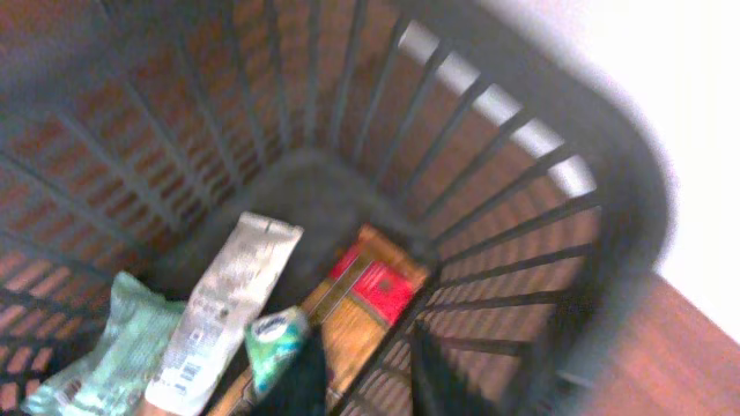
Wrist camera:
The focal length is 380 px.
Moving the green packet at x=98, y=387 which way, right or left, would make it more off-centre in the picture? left
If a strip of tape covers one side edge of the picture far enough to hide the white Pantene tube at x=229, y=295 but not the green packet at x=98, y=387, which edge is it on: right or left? right
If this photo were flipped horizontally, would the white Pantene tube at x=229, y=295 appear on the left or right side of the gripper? right
